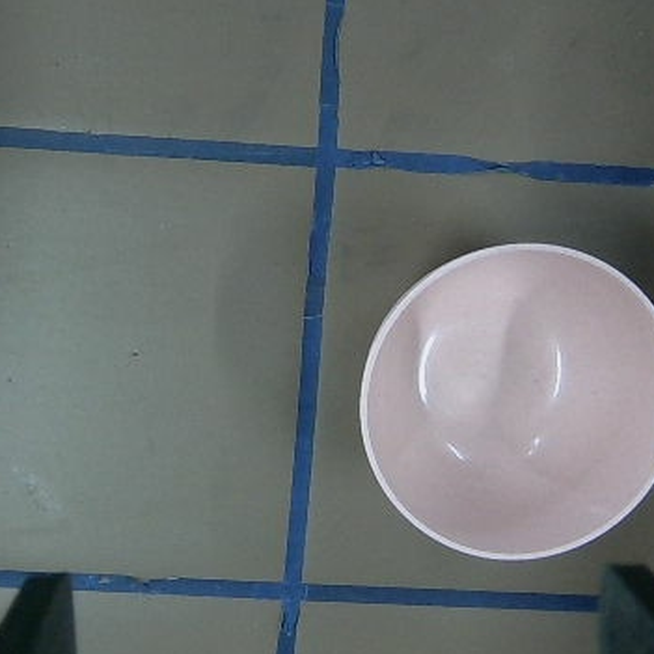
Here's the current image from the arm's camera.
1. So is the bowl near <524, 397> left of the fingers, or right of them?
Right.
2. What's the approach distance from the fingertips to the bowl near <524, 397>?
Around 11.7 inches.
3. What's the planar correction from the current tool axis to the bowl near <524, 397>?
Right by 4.9 inches, down by 1.3 inches.
